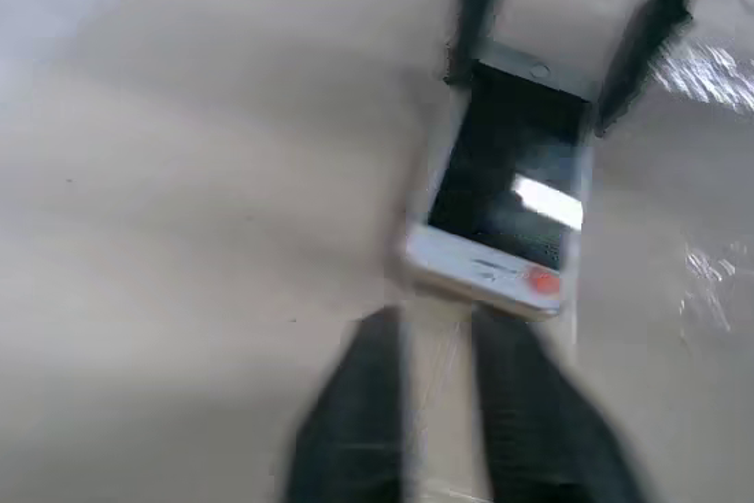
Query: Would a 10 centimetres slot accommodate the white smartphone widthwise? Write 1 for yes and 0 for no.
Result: 1
